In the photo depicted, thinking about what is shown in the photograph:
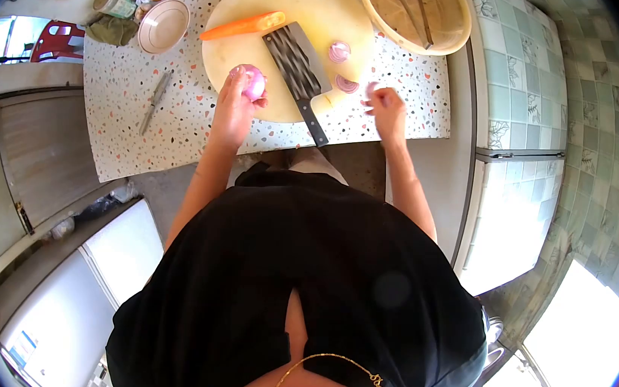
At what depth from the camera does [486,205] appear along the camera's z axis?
54.7cm

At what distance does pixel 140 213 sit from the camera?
1.157 meters

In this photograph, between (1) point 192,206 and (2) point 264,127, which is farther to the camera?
(2) point 264,127

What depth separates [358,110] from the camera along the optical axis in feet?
1.875

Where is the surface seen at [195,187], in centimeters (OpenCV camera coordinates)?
(-18.1, -1.0, 34.0)

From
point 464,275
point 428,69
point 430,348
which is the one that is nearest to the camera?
point 430,348

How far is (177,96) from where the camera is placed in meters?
0.519

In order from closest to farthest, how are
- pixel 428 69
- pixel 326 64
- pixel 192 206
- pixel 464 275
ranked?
pixel 192 206
pixel 326 64
pixel 428 69
pixel 464 275

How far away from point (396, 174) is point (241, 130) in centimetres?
28.5

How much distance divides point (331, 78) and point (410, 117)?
0.258 m

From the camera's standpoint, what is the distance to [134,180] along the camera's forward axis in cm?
127.0

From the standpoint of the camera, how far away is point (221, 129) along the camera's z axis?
32.9cm

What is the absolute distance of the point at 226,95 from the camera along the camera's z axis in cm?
32.0

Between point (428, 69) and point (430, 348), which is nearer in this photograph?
point (430, 348)

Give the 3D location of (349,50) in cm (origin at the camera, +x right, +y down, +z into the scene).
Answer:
(9.4, -32.9, 45.8)

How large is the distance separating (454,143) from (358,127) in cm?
33.6

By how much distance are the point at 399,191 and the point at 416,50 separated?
0.327 m

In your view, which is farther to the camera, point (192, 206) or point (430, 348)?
point (192, 206)

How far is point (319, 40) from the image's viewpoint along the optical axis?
0.449 m

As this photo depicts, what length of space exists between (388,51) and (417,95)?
0.148 meters

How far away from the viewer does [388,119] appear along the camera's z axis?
0.399 metres

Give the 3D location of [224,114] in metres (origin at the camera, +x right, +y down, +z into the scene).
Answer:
(-0.129, -0.120, 0.323)

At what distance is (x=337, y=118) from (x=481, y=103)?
1.365 ft
